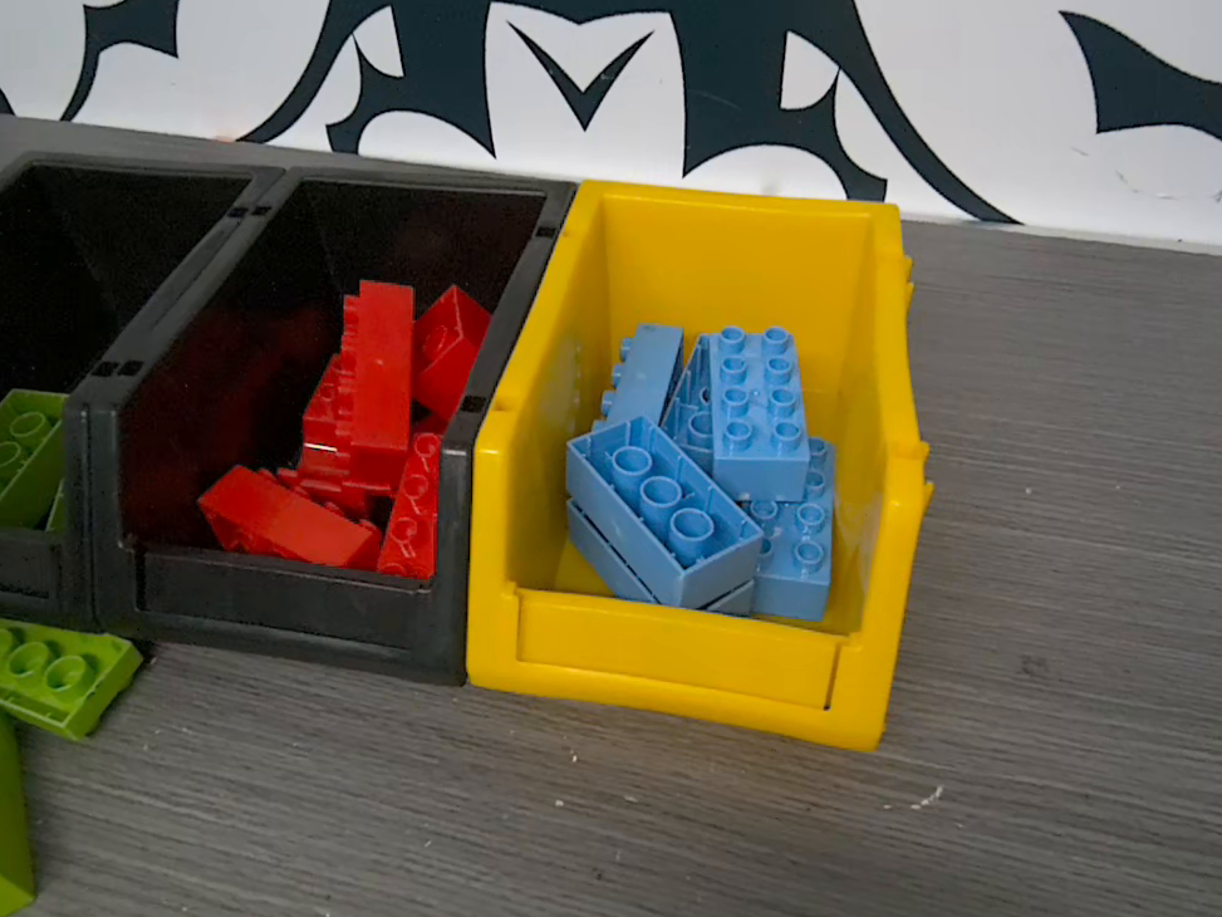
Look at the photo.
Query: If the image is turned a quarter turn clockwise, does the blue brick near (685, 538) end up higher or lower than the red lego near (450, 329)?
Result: lower
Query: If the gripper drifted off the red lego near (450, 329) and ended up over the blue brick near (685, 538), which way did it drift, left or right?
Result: right
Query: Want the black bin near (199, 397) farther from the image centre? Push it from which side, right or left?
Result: right
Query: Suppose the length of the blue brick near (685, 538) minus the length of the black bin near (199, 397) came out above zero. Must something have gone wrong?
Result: yes
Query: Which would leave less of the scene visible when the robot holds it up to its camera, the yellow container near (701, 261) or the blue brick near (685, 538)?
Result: the yellow container
